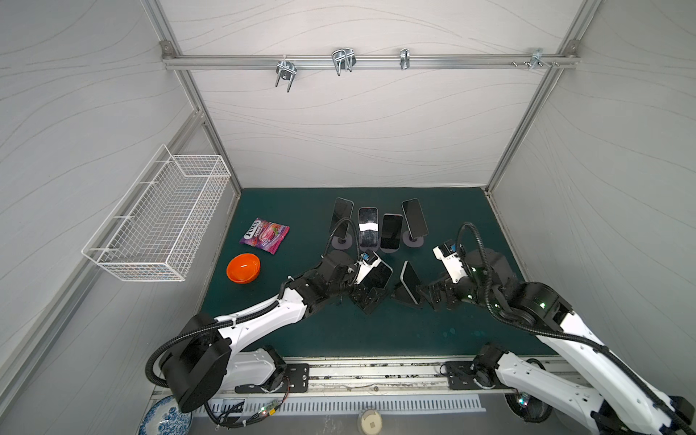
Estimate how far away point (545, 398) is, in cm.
56.0
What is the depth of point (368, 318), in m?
0.871
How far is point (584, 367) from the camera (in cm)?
43.8
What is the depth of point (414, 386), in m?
0.744
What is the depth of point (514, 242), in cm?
111.9
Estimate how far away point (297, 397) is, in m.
0.725
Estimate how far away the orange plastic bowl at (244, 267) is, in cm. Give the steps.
Edges: (232, 279), (256, 255)
Physical span ≈ 11.4 cm
Span in the image = √((256 − 232)² + (279 − 255)²) = 34 px
Focal length ≈ 270 px
Depth = focal length × physical span / span in the image = 270 × 11.4 / 34 = 90.5 cm
